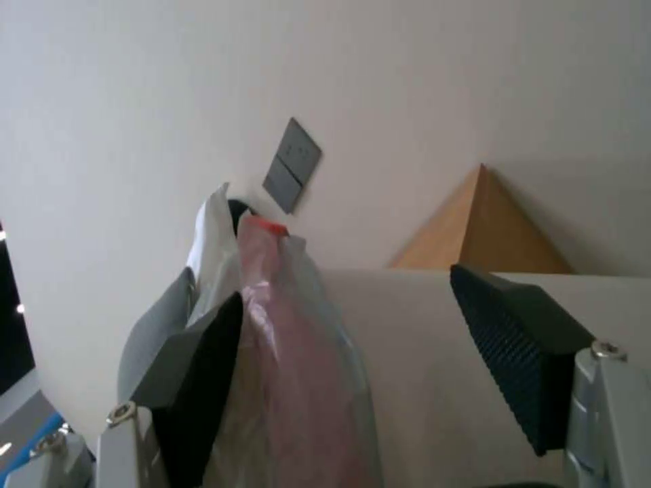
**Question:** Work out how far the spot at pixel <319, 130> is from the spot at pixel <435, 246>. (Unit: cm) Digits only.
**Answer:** 32.9

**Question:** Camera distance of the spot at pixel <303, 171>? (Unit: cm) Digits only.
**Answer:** 76.2

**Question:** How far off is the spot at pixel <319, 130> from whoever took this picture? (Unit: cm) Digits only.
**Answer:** 70.2

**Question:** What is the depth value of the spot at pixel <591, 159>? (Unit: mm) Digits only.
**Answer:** 491

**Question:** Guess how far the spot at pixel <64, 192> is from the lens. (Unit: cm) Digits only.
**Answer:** 142.0

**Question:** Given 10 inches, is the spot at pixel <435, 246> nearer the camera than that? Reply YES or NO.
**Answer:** NO

